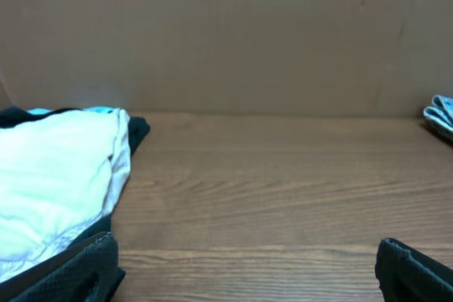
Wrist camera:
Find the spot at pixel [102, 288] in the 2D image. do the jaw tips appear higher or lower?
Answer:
higher
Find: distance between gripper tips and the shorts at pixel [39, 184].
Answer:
roughly 307 mm
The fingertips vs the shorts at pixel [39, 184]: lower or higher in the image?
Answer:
lower
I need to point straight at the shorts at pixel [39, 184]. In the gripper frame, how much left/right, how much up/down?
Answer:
left 232 mm; down 91 mm
